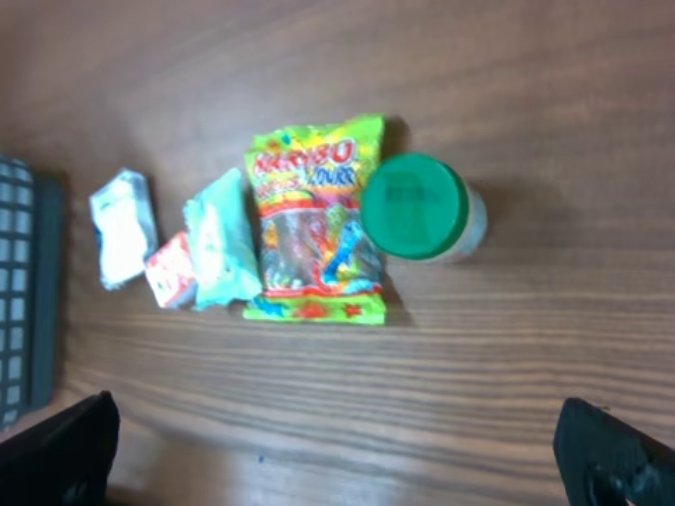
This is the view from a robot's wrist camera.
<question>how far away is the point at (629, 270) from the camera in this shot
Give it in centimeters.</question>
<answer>around 29.6 cm</answer>
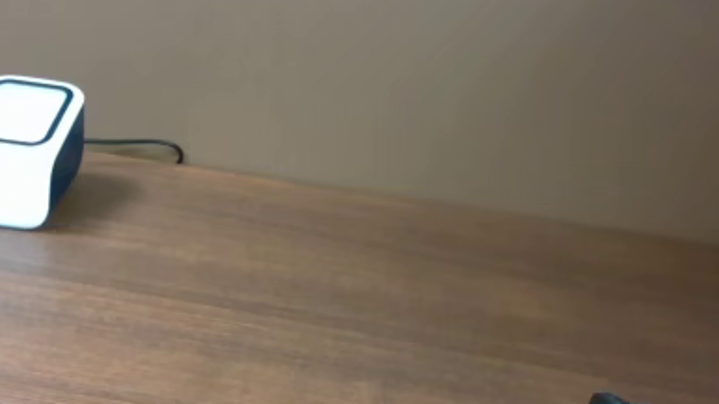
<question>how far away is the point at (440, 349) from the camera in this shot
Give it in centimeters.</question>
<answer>around 42.8 cm</answer>
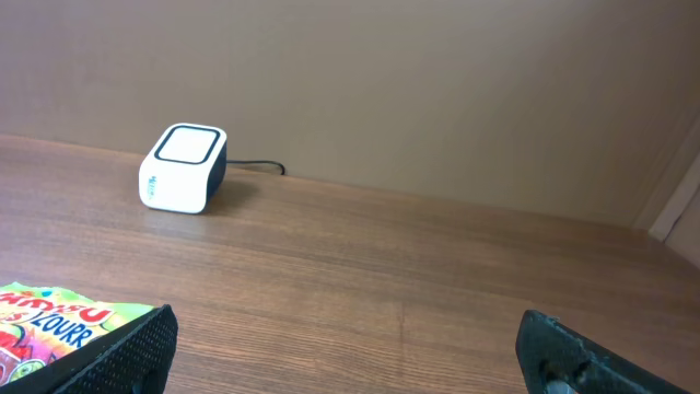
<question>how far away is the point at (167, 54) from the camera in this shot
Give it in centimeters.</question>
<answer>around 56.0 cm</answer>
